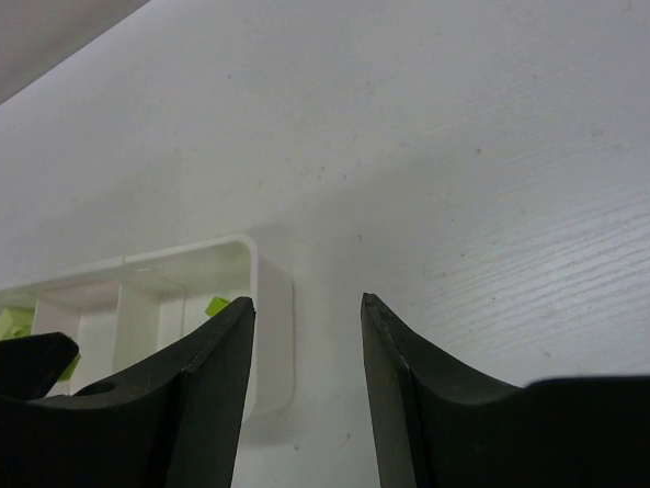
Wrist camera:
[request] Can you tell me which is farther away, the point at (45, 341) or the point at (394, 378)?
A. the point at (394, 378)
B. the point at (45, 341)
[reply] B.
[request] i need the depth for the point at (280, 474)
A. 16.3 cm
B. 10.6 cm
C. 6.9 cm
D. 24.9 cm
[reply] D.
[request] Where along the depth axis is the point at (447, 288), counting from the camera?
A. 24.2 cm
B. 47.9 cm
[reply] A.
